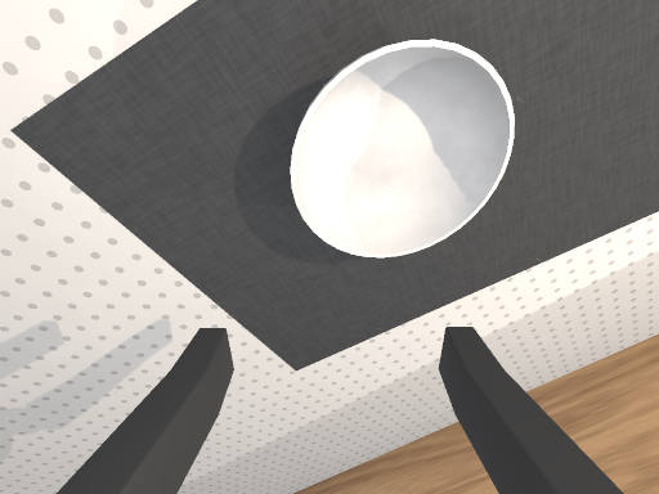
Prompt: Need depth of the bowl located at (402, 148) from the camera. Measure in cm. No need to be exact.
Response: About 24 cm

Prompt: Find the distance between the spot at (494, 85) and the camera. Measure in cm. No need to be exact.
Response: About 19 cm

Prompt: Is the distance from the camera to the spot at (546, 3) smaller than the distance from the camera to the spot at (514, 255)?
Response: Yes

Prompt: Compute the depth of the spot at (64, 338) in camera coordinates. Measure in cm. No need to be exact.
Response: About 31 cm

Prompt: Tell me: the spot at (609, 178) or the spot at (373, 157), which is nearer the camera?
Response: The spot at (373, 157)

